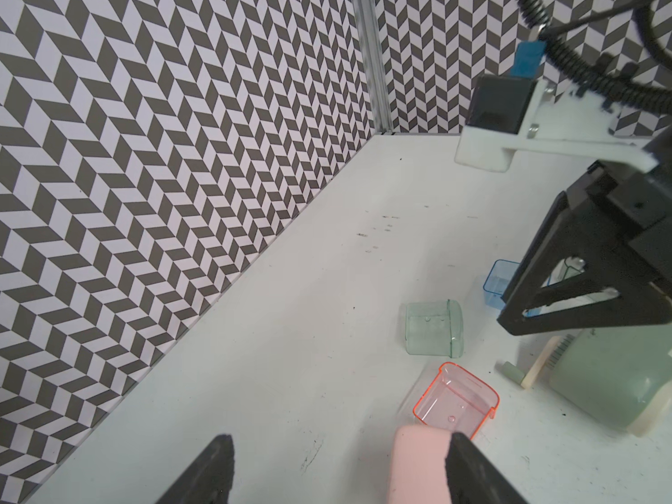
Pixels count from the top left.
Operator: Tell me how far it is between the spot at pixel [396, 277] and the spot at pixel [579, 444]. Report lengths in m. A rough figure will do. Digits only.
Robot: 0.24
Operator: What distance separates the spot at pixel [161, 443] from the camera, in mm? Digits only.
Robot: 355
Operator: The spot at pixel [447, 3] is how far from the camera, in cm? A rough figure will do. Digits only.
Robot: 57
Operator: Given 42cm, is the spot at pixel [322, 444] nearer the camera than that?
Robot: Yes
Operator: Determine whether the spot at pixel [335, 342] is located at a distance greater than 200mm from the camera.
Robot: Yes
